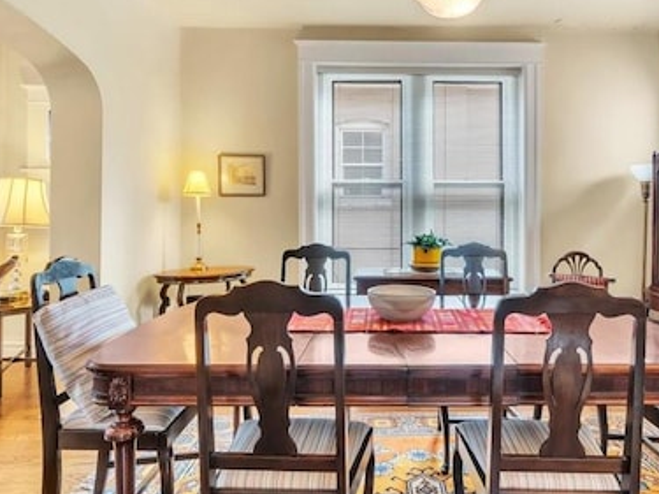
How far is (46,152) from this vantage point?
4433 millimetres

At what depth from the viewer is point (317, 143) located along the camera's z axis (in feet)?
14.2

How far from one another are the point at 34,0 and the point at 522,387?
289 centimetres

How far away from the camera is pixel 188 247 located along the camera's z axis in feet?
14.8

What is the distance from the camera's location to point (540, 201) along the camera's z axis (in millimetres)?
4061

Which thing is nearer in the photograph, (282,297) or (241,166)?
(282,297)

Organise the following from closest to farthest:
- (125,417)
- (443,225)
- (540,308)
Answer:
(540,308) → (125,417) → (443,225)

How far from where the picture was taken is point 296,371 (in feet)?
4.81

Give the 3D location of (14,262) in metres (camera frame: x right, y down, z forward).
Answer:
(-1.86, 0.08, 3.34)

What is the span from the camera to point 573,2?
342 cm

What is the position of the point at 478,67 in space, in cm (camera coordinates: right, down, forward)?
(127, -151, 408)

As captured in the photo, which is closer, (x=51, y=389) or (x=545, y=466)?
(x=545, y=466)

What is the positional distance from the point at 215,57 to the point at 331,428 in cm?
349

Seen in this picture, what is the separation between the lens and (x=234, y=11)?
154 inches

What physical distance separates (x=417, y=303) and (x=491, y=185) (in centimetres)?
261

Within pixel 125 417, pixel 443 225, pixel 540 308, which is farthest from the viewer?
pixel 443 225

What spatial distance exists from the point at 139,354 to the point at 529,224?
3.35 metres

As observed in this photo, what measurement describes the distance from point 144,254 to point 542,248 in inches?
123

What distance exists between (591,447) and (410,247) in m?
2.81

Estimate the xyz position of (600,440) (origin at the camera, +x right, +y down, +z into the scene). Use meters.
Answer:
(1.16, 0.82, 2.07)

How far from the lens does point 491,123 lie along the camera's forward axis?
4.21 meters

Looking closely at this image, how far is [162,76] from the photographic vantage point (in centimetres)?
404

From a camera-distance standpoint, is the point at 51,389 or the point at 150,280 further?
the point at 150,280
